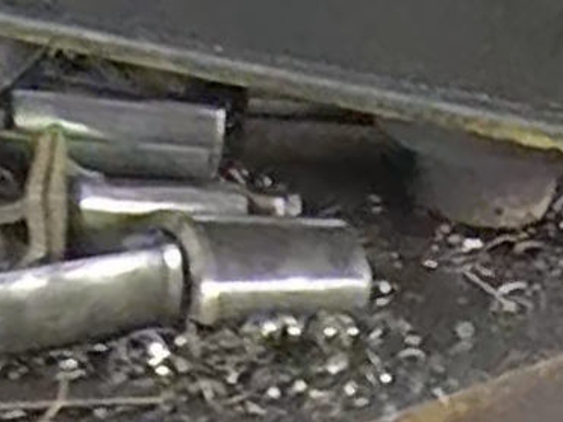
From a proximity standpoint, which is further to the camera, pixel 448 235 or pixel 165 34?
pixel 448 235

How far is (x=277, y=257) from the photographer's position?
1.570 ft

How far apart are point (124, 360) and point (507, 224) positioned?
22.0cm

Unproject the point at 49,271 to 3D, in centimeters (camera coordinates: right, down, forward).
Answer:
(-8.9, 2.3, 42.4)

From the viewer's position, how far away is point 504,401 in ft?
1.551

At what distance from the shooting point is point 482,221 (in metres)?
0.559

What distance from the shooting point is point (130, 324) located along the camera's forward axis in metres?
0.442

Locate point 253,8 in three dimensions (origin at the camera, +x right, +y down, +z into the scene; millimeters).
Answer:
(-11, -83, 458)

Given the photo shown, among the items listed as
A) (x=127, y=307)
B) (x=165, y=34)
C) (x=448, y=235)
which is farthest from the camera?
(x=448, y=235)

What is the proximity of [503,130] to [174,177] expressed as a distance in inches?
6.39

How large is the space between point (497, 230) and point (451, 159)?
42mm

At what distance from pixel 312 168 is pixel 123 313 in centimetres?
21.0

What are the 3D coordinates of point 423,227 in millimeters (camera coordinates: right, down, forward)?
(72, 9, 571)

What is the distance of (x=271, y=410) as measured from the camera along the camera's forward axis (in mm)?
426

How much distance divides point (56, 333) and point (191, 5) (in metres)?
0.148

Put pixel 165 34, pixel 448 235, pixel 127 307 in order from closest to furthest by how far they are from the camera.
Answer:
pixel 127 307
pixel 165 34
pixel 448 235

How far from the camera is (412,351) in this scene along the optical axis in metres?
0.469

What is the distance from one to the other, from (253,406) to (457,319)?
115 millimetres

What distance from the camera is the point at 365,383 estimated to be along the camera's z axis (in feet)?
1.450

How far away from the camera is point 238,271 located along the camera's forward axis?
0.463m

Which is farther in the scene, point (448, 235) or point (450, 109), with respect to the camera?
point (448, 235)

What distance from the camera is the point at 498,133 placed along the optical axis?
0.442m
